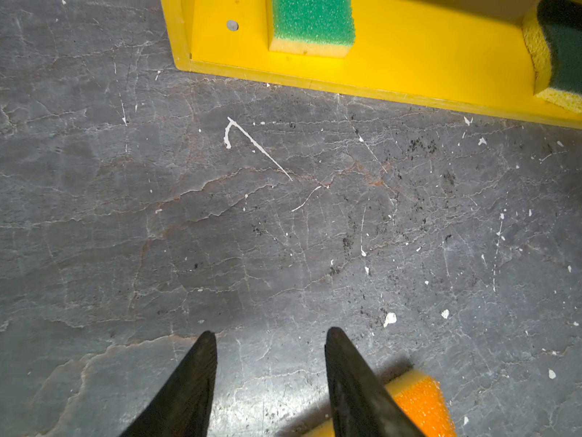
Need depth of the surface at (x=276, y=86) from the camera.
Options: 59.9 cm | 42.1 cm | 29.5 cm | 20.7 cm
20.7 cm
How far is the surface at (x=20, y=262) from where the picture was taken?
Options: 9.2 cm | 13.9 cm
13.9 cm
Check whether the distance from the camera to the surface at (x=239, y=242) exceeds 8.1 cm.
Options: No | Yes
Yes
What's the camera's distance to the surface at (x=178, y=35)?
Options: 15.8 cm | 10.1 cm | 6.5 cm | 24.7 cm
15.8 cm
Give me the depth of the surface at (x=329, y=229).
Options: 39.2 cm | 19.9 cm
19.9 cm
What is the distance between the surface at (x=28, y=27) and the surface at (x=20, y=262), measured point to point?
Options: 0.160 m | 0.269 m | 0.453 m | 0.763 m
0.160 m
